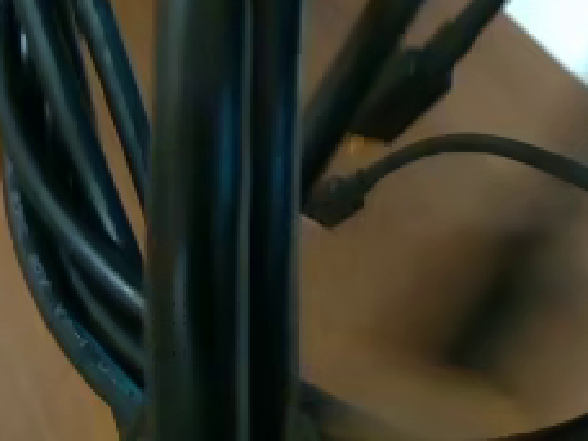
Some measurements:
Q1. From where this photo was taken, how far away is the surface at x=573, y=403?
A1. Roughly 51.8 cm

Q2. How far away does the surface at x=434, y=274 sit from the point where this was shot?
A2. Roughly 56.5 cm

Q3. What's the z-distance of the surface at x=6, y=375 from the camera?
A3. Roughly 45.5 cm

